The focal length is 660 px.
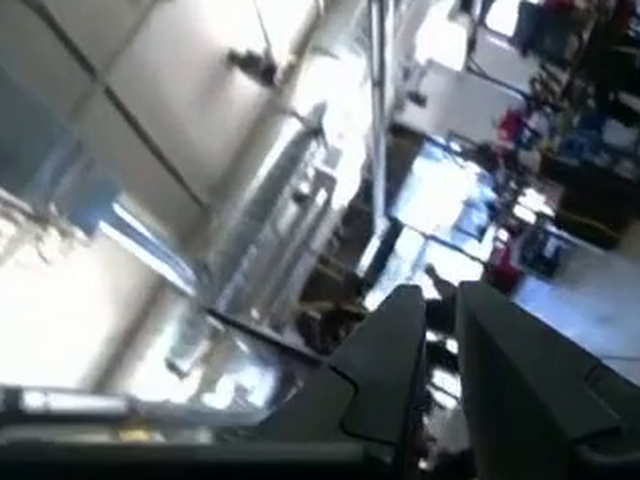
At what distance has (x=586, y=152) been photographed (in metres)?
4.39

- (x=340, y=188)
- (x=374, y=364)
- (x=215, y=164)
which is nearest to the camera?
(x=374, y=364)

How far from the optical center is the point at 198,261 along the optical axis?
4.05 meters

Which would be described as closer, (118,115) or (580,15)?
(118,115)

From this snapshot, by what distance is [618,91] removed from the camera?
4286 millimetres

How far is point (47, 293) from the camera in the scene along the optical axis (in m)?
3.06

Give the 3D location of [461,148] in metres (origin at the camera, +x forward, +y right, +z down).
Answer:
(4.769, 1.056, -0.682)

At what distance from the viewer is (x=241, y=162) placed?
167.51 inches

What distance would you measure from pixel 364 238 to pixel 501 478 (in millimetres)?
4922

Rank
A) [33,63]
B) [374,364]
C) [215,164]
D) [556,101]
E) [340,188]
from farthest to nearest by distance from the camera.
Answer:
[340,188] > [556,101] > [215,164] > [33,63] > [374,364]

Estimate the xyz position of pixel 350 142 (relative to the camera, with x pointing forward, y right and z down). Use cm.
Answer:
(474.2, 23.0, -71.4)

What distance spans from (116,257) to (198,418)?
39.75 inches

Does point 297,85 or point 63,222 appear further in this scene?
point 297,85

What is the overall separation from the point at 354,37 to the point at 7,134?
8.516 feet

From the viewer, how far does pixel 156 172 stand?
3.64 meters

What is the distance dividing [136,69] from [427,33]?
2.38 meters

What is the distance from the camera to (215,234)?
4.12 meters

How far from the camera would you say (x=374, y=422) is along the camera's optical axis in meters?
0.06

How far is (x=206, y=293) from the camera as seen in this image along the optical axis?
405.7 centimetres

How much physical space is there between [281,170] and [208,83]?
2.748 ft

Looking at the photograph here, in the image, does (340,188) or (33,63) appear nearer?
(33,63)

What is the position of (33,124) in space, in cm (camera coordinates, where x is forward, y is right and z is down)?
(239.9, -100.8, -41.5)

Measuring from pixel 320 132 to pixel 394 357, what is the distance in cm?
441.8
